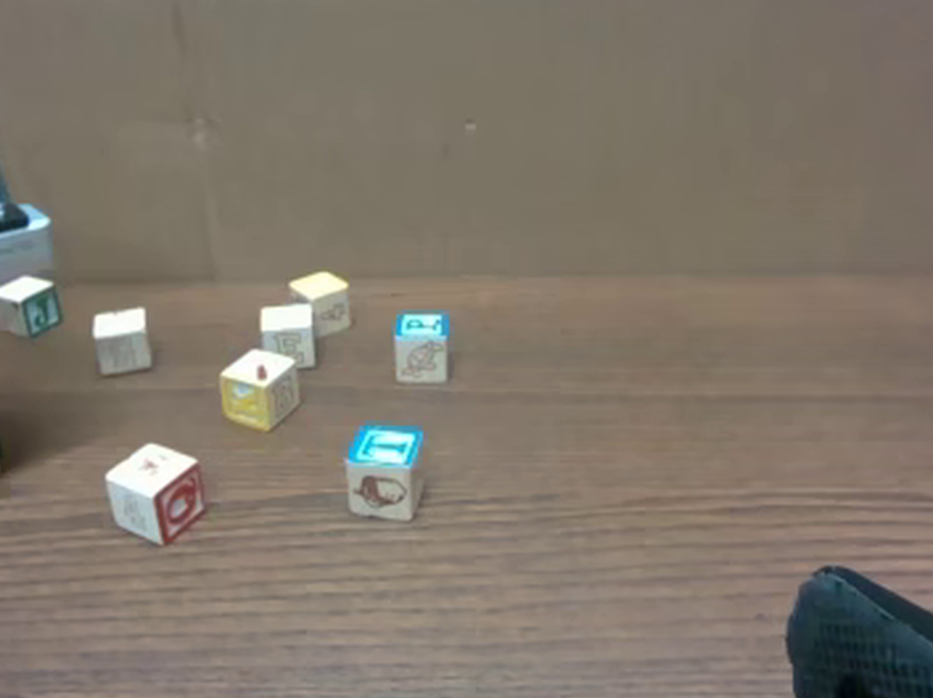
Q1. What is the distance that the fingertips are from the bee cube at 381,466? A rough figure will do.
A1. approximately 11 in

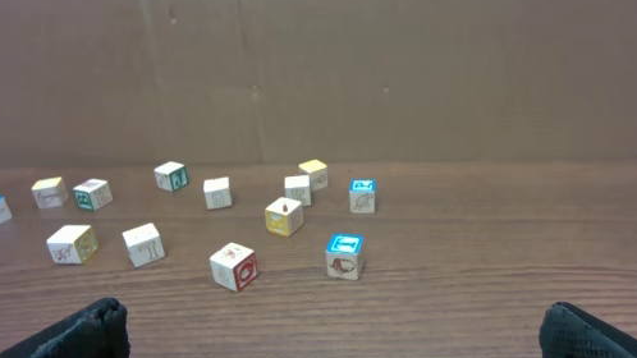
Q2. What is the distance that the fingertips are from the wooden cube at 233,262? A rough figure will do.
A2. approximately 12 in

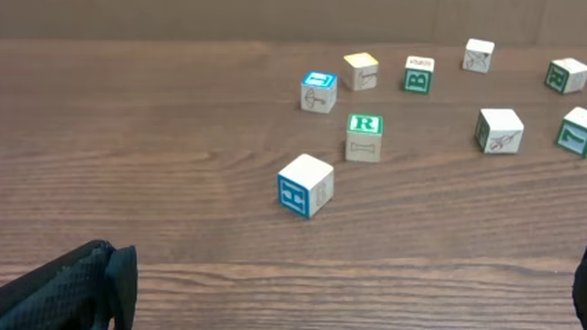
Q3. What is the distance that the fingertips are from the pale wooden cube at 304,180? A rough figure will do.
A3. approximately 9 in

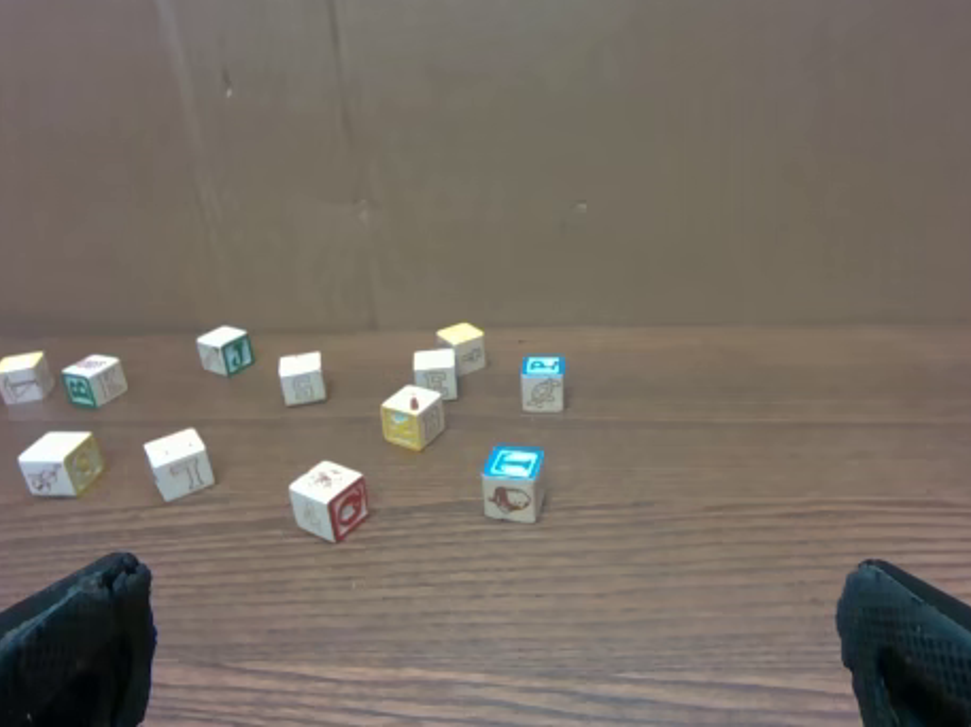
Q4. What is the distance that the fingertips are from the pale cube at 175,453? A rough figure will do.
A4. approximately 15 in

